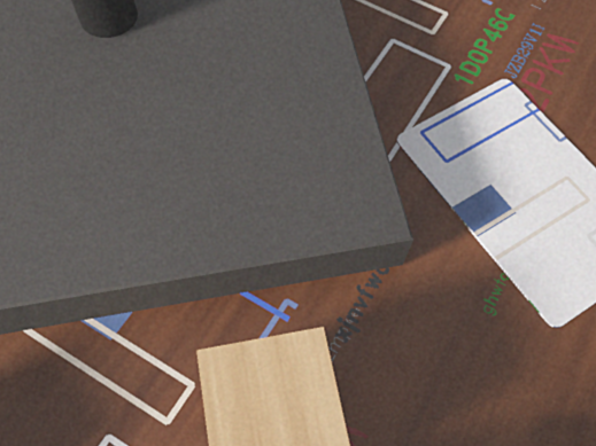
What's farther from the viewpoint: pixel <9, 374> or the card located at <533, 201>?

card located at <533, 201>

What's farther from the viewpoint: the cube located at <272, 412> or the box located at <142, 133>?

box

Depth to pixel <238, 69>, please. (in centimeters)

21.6

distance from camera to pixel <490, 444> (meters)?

0.181

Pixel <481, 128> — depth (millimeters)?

232

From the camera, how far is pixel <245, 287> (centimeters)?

19.6

